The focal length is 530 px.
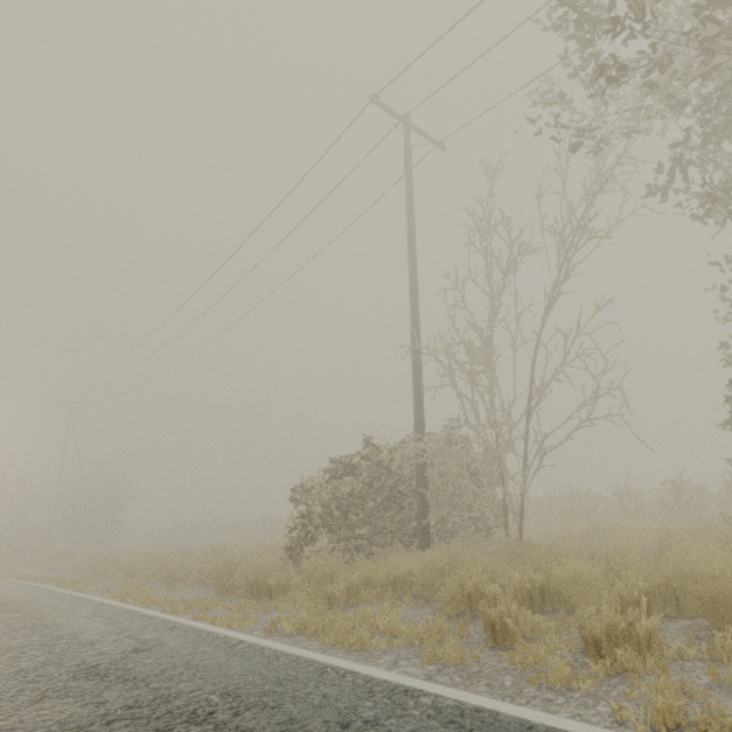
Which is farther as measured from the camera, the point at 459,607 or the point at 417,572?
the point at 417,572

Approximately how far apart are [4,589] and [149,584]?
123 inches

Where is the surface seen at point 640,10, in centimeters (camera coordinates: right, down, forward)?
(305, -389, 570)

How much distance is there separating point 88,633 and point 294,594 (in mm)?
2963

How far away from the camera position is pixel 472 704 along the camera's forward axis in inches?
113

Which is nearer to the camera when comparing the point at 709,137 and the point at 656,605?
the point at 656,605

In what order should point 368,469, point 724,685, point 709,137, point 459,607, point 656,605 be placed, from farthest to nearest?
point 368,469
point 709,137
point 459,607
point 656,605
point 724,685

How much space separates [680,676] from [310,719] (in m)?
2.55

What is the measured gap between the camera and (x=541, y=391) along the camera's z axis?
1083 cm

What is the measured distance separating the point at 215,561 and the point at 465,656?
845 centimetres

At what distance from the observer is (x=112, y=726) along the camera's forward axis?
9.61ft

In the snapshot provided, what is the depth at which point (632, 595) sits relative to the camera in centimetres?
508

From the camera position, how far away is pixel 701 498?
1775cm

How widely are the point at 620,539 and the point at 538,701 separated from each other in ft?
23.9

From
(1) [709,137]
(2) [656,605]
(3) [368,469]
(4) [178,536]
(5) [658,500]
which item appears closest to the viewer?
(2) [656,605]

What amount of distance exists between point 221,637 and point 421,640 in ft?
6.61

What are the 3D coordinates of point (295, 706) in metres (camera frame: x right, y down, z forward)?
(-0.39, 1.98, 3.03)

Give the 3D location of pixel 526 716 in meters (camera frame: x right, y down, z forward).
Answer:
(0.86, 1.85, 2.65)

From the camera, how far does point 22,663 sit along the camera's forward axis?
15.3 ft

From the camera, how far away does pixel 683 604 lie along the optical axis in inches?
212

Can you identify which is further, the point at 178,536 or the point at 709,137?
the point at 178,536

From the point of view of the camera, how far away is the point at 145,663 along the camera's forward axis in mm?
4360

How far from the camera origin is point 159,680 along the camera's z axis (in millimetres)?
3822
